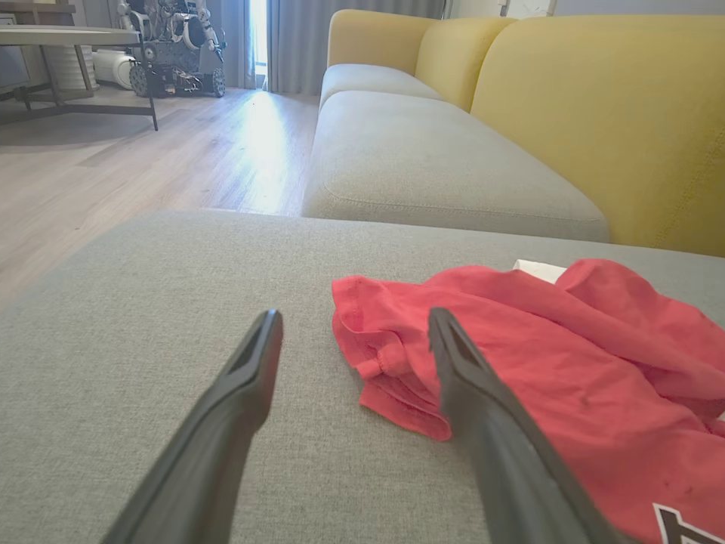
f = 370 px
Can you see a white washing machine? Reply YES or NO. NO
